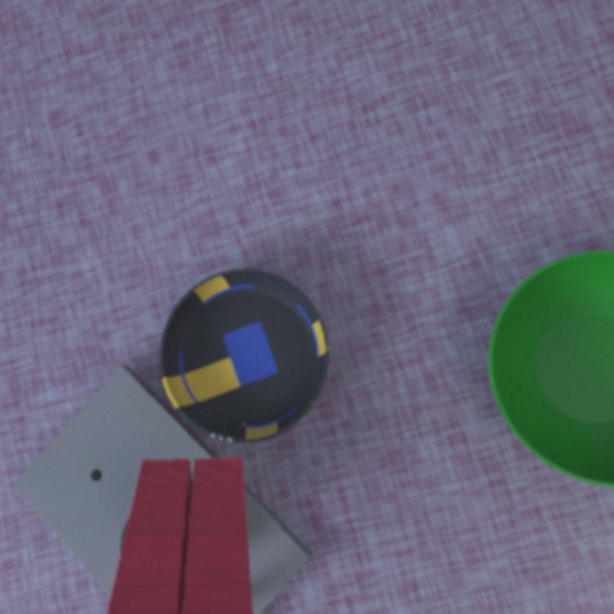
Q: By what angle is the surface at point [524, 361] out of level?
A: 35°
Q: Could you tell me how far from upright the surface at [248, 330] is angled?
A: 90°
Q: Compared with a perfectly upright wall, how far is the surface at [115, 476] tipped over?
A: 90°
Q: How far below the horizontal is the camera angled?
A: 81°
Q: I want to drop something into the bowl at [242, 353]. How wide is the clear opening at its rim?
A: 0.08 meters
